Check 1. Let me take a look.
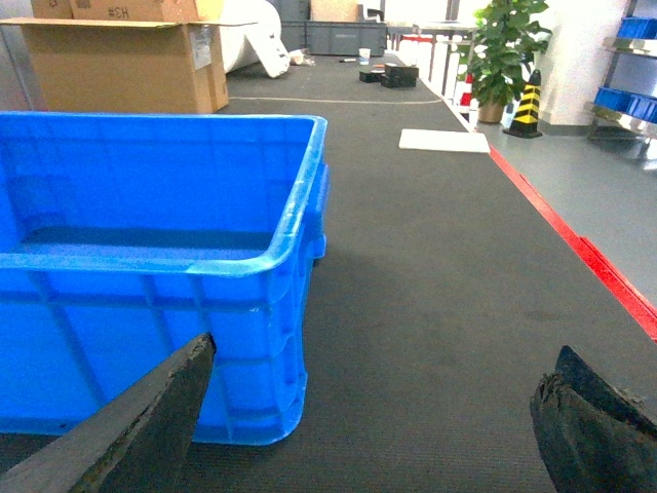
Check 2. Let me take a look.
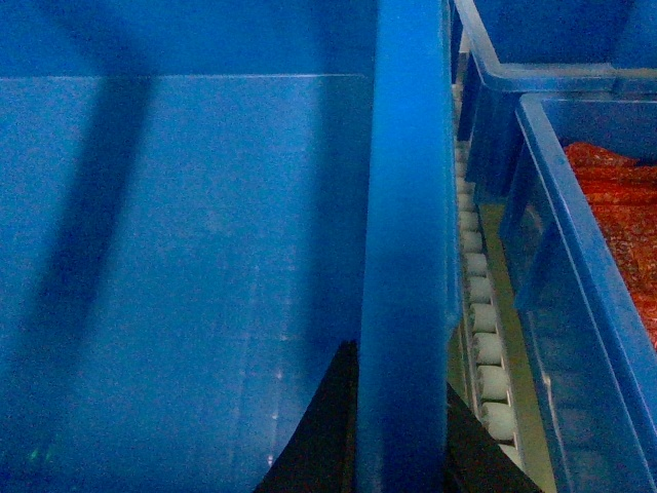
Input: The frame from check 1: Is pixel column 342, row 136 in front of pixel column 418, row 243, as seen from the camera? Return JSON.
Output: {"result": false}
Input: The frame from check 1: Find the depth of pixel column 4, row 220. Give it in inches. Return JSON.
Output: {"result_in": 20.7}
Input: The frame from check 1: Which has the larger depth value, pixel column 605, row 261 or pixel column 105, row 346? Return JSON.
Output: {"result": "pixel column 605, row 261"}
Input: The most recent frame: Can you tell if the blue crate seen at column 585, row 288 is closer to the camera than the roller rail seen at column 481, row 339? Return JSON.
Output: {"result": true}
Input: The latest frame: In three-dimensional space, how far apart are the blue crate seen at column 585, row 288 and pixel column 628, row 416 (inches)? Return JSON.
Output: {"result_in": 2.9}
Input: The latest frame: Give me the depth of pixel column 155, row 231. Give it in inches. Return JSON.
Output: {"result_in": 10.4}
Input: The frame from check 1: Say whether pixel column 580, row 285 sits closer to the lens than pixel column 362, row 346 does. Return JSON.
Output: {"result": false}
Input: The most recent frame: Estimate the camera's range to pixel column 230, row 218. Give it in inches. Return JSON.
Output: {"result_in": 10.4}
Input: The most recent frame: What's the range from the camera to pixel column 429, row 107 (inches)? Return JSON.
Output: {"result_in": 3.3}
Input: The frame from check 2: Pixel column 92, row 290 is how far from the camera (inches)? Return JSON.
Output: {"result_in": 10.2}
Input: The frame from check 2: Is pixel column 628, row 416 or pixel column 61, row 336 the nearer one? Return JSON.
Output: {"result": "pixel column 628, row 416"}
